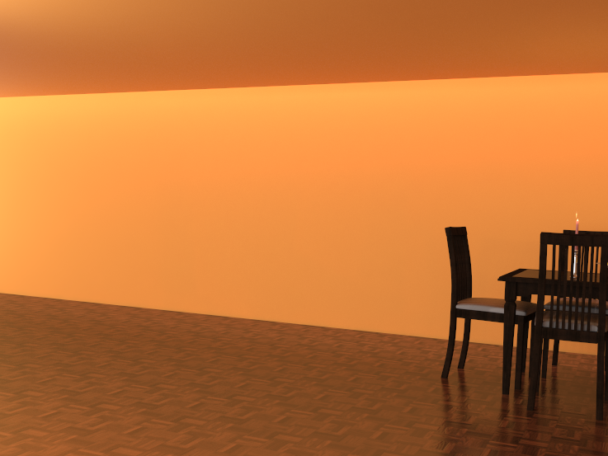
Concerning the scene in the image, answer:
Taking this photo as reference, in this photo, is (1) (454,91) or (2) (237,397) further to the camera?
(1) (454,91)

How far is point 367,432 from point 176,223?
137 inches

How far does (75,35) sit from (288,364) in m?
2.08

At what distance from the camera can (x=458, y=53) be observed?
3.88 m

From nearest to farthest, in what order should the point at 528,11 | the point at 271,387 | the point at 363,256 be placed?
the point at 528,11, the point at 271,387, the point at 363,256

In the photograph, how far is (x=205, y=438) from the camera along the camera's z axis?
106 inches

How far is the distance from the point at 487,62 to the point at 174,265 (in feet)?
10.0

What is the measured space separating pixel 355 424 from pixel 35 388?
1.49 metres

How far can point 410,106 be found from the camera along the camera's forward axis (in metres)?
5.15

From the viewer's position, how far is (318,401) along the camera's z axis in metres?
3.27

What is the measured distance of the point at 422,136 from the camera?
5122 mm

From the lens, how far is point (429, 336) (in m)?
5.10

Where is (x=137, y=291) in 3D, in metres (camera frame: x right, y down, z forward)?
(-1.40, 0.53, 6.12)

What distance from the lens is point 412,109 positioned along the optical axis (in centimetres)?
515

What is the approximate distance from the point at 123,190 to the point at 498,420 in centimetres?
405

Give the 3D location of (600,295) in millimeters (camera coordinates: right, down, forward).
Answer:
(1278, 292, 3146)

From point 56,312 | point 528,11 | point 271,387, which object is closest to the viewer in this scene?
point 528,11

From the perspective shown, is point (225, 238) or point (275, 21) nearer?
point (275, 21)

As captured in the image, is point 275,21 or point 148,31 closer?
point 275,21

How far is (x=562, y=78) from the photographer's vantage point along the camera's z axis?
15.6ft

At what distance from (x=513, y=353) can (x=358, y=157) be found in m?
1.75

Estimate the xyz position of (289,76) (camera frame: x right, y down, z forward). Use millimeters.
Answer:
(-90, -970, 4721)

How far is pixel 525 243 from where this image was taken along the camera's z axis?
4841 mm
